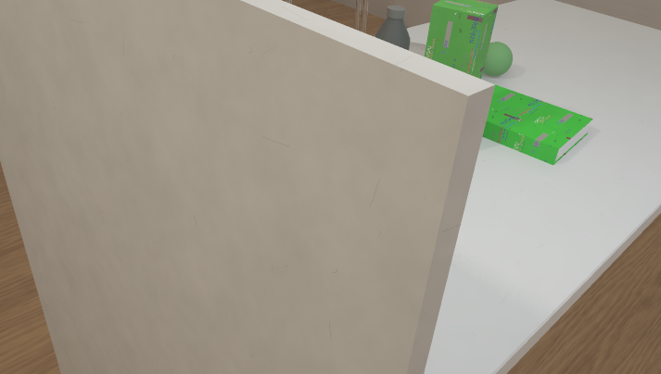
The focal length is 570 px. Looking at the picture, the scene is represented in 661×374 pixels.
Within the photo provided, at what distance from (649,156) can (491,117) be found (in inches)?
10.18

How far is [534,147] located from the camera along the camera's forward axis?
33.76 inches

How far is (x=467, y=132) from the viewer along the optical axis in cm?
24.0

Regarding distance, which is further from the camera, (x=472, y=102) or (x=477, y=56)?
(x=477, y=56)

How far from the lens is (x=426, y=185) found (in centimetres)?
25.8

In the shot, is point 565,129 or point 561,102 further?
point 561,102

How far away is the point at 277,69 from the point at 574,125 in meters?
0.731

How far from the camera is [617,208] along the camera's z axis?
760 mm

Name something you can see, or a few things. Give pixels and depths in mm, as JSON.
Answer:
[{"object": "book", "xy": [533, 125], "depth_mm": 894}, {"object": "ball", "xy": [498, 59], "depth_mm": 1092}]

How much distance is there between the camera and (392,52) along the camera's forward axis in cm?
26.1

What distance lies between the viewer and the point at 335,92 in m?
0.281

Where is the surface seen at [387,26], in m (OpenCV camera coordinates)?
(0.093, -0.259, 0.923)

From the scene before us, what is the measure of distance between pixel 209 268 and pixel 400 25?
603 millimetres

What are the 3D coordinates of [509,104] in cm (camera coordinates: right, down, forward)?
(30.1, -14.0, 95.7)

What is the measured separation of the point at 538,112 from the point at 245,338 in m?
0.679

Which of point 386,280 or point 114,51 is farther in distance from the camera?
point 114,51

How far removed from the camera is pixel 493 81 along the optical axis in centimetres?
111.7

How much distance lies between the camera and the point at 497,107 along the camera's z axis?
3.085 feet
